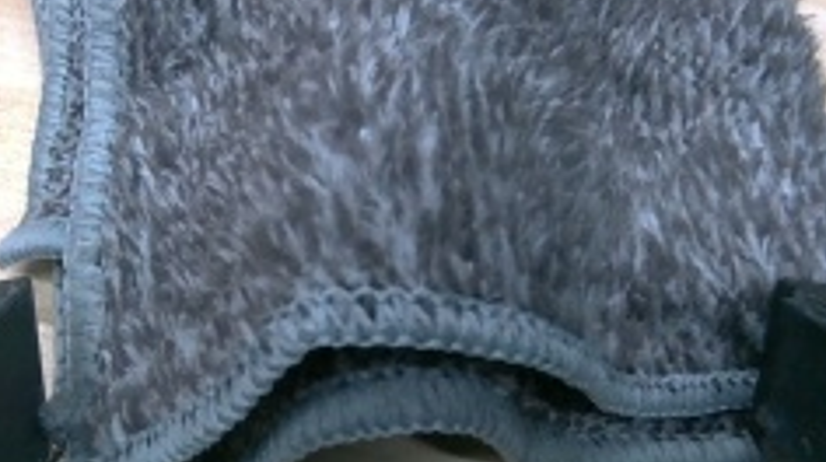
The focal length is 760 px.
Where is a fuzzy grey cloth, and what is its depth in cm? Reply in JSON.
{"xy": [442, 166], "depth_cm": 7.8}
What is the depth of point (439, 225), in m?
0.075
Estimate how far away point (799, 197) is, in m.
0.099
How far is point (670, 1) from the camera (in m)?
0.122
